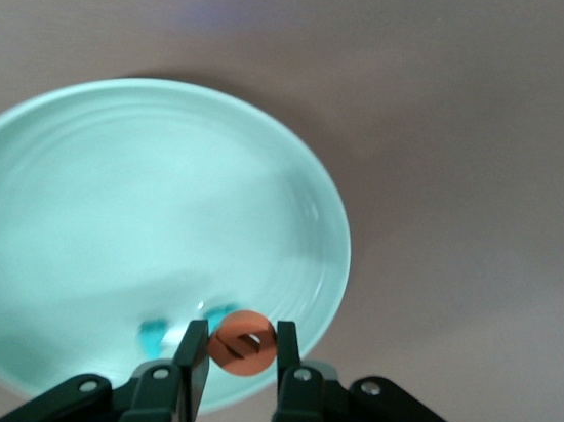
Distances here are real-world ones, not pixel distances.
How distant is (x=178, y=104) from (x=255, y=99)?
1.47 inches

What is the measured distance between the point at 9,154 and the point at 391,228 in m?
0.20

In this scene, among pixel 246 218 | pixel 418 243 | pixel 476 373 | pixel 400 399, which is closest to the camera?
pixel 400 399

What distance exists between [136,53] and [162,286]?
123mm

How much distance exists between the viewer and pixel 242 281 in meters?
0.23

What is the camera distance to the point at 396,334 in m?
0.28

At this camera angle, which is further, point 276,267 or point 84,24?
point 276,267

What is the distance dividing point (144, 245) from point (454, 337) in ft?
0.74

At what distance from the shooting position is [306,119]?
7.71 inches

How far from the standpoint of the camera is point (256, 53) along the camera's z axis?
177 mm

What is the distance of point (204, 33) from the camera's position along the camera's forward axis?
0.556ft

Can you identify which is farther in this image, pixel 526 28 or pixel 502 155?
pixel 502 155

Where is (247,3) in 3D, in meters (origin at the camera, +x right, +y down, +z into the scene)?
(-0.015, -0.089, 0.167)

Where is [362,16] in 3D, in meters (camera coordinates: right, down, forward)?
(0.036, -0.088, 0.178)

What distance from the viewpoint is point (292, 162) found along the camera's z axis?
188 millimetres

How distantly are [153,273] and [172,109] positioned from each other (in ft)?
0.31

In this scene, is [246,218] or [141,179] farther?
[246,218]

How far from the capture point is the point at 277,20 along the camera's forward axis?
0.17 meters

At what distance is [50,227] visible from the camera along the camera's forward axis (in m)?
0.19

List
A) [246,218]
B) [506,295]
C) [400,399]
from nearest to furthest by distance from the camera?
[400,399] → [246,218] → [506,295]

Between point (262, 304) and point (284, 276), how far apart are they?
24 mm

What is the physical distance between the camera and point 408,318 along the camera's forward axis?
27.1 centimetres

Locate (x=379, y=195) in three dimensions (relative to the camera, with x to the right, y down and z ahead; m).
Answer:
(0.055, -0.009, 0.223)
